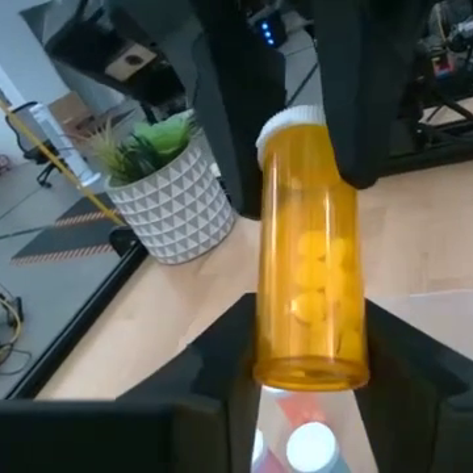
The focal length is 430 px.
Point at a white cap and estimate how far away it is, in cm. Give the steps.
Position in the image: (310, 446)
Endpoints: (287, 447), (338, 447)
Size in pixels = 338 − 287 = 51 px
Physical size ≈ 2.7 cm
Depth = focal length × physical size ÷ size in pixels = 430 × 2.7 ÷ 51 = 22.8 cm
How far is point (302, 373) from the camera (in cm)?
7.6
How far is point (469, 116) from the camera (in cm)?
48.6
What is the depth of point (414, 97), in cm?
49.2
